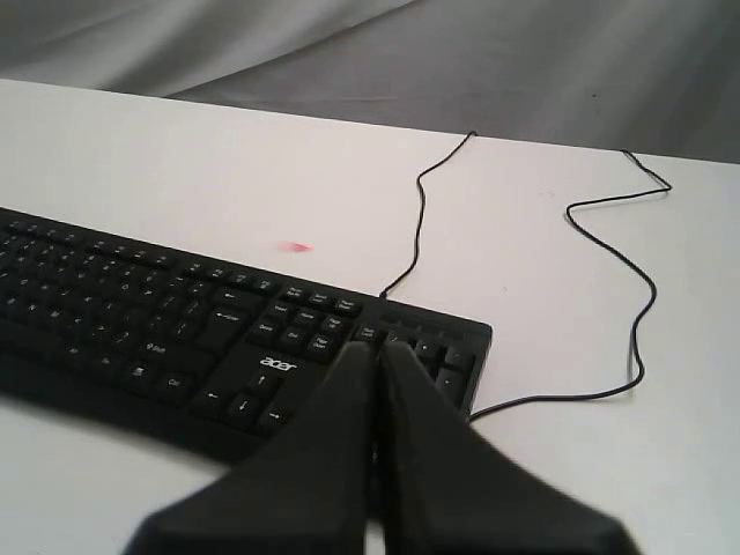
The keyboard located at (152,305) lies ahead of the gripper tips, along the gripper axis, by 9.5 inches.
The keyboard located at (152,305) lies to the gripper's left.
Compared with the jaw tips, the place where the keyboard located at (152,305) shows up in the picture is higher.
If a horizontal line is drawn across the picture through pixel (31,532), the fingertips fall above it.
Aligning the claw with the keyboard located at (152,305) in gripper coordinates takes 5.6 inches to the left and 3.5 inches down.
